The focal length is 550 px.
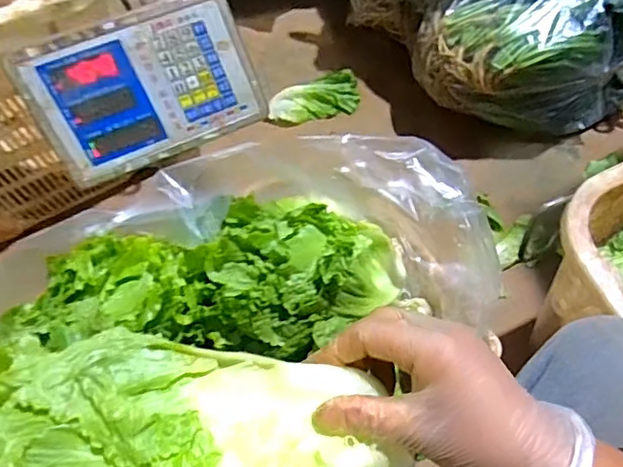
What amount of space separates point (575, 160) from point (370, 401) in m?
0.880

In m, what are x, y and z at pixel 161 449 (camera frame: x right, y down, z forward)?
(-0.064, 0.096, 0.245)

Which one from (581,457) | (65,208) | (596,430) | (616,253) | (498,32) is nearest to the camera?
(581,457)

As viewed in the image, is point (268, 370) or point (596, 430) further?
point (596, 430)

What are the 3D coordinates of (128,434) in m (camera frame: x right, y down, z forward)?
(-0.077, 0.089, 0.246)

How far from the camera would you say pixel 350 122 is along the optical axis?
1.109m

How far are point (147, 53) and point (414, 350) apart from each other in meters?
0.533

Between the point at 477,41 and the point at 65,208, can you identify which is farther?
the point at 65,208

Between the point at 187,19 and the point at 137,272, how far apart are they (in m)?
0.298

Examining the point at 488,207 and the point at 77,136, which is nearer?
the point at 77,136

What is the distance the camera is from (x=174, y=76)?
2.274 feet

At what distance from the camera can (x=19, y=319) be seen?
0.508 m

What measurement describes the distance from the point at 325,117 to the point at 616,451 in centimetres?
90.9

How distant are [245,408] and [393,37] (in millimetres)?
1007

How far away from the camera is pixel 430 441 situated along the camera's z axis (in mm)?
259

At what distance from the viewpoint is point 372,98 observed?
3.600ft

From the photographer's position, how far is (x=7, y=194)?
0.949 metres

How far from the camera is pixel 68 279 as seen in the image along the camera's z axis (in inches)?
21.00

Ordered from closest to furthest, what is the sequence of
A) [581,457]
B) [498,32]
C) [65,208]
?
[581,457], [498,32], [65,208]

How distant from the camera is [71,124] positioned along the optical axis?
67.5 centimetres

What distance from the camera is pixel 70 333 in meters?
0.506

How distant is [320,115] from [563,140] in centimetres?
45.8

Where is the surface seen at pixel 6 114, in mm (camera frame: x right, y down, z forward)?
(-399, -151, 854)
